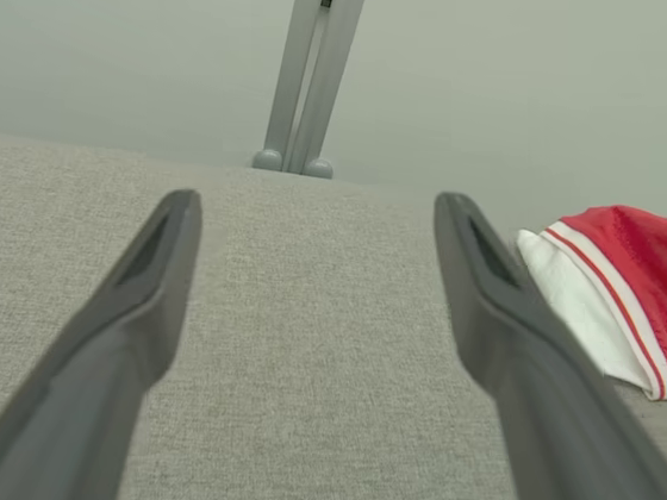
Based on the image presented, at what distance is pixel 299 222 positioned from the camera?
397mm

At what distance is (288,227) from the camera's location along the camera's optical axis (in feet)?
1.27

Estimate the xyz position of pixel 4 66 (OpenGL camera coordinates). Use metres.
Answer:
(-0.393, 0.219, -0.651)

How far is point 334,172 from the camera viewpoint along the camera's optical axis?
0.82 metres

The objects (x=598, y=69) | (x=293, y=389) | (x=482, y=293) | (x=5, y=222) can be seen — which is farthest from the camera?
(x=598, y=69)

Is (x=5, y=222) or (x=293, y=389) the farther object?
(x=5, y=222)

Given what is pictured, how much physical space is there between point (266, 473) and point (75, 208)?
199 mm

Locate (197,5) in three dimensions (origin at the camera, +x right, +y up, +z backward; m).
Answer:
(-0.161, 0.290, -0.654)

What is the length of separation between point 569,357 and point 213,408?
0.662ft

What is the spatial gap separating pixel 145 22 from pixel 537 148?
57.0cm

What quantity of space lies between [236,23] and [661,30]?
1.877 feet

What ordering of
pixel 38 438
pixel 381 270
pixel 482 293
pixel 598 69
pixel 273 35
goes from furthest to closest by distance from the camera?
pixel 598 69 → pixel 273 35 → pixel 381 270 → pixel 482 293 → pixel 38 438

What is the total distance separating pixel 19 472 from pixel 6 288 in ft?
0.82

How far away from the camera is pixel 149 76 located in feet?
2.28

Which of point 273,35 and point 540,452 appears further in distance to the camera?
point 273,35

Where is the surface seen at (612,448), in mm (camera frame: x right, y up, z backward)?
(29, -21, -65)

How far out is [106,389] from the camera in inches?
2.79

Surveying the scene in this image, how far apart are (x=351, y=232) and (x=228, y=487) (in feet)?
0.69

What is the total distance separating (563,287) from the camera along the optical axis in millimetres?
371

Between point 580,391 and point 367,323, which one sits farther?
point 367,323

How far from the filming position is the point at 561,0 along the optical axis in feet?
2.39

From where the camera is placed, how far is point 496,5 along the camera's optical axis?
71.5cm

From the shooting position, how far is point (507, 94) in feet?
2.60
